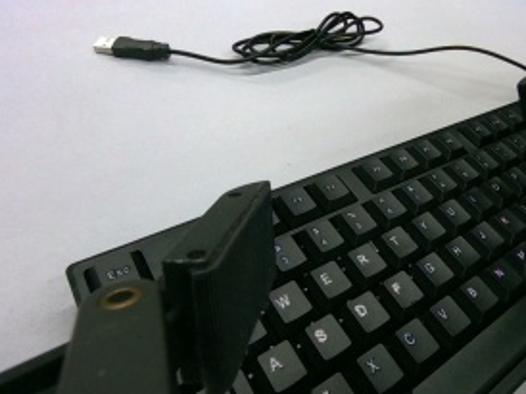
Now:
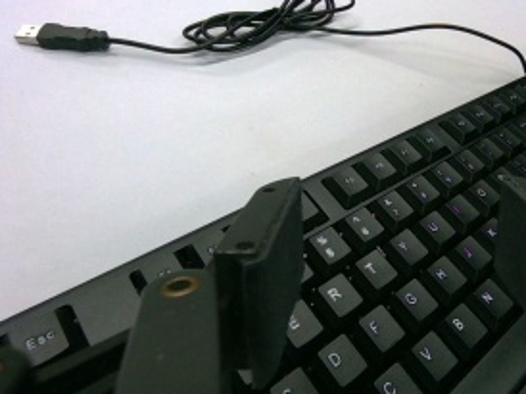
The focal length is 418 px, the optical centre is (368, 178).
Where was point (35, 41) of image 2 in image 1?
[110, 51]
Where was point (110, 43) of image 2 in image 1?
[171, 53]
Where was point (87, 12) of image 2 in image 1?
[153, 29]
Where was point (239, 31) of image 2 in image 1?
[279, 48]
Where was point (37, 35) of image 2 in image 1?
[112, 46]
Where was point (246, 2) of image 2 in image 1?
[288, 25]
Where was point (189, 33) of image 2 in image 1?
[237, 48]
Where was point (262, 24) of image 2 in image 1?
[300, 42]
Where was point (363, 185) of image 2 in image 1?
[388, 173]
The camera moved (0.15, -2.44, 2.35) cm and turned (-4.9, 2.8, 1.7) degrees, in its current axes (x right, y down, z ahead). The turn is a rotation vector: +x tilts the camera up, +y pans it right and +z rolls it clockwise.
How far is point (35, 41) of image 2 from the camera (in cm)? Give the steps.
Same point in image 1: (110, 51)
Lens distortion: small
With the camera's turn undone = (110, 51) rotated by (4.9, -2.8, -1.7) degrees = (68, 14)
Shift in x = 68 − 35 = 33 px
Pixels from centre = 68 − 368 = -300 px
Depth = (focal length × move right − pixels from centre × move ahead) / shift = (418 × 0.15 − (-300) × 2.35) / 33 = (62.7 − (-705)) / 33 = 767.7 / 33 = 23.3 cm
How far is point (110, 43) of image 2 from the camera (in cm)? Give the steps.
Same point in image 1: (171, 53)
Lens distortion: small
With the camera's turn undone = (171, 53) rotated by (4.9, -2.8, -1.7) degrees = (135, 16)
Shift in y = 16 − 43 = -27 px
Pixels from centre = 16 − 178 = -162 px
Depth = (focal length × move down − pixels from centre × move ahead) / shift = (418 × (-2.44) − (-162) × 2.35) / (-27) = (-1019.92 − (-380.7)) / (-27) = -639.22 / (-27) = 23.7 cm
